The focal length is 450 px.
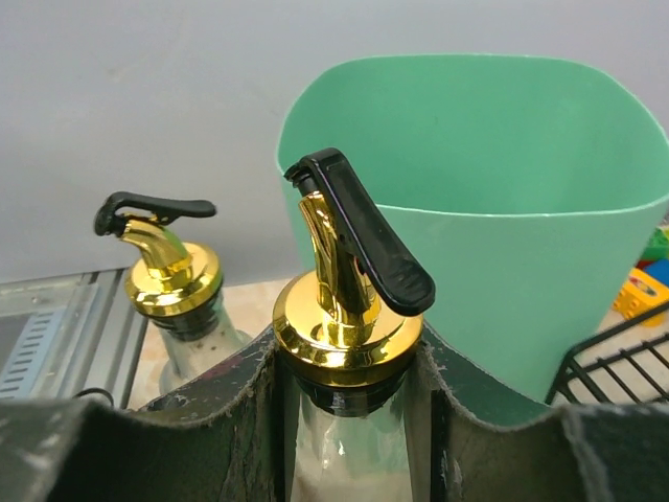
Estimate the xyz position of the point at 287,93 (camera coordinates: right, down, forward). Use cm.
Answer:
(-4.7, -16.0, 46.6)

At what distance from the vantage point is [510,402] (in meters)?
0.074

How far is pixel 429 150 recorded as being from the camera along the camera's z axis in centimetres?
39.2

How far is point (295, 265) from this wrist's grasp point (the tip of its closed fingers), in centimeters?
46.1

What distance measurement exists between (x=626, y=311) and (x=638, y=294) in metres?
0.022

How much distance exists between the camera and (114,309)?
0.529 m

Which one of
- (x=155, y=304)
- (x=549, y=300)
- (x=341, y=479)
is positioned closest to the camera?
(x=341, y=479)

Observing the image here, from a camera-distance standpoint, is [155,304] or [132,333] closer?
[155,304]

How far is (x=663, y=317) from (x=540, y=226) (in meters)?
0.368

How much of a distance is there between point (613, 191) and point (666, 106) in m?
0.352

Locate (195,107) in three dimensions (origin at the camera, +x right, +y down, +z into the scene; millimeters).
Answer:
(-139, -144, 464)

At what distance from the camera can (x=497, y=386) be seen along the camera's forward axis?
0.083 metres

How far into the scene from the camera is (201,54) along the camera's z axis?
0.434m

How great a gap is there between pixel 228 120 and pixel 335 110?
0.172m

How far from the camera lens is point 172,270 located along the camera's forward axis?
6.65 inches

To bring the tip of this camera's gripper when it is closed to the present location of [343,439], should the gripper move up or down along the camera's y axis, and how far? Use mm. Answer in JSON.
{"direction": "down", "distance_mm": 28}

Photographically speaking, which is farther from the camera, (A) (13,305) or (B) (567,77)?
(A) (13,305)

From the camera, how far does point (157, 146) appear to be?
0.486 meters

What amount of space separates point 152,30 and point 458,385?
44.5cm

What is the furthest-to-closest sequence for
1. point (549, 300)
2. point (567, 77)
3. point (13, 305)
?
point (13, 305) → point (567, 77) → point (549, 300)

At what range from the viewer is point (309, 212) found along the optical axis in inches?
3.56

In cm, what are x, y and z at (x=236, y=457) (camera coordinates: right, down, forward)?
(-1.4, 2.9, 6.5)

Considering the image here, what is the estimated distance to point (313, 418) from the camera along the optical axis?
0.117 m

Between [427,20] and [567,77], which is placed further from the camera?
[427,20]

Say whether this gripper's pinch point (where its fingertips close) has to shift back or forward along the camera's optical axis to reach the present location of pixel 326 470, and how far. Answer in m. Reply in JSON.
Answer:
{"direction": "back", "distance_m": 0.020}

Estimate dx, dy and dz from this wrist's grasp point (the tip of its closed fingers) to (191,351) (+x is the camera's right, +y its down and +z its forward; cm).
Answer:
(-6.4, 2.0, 3.9)

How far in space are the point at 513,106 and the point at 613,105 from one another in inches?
3.17
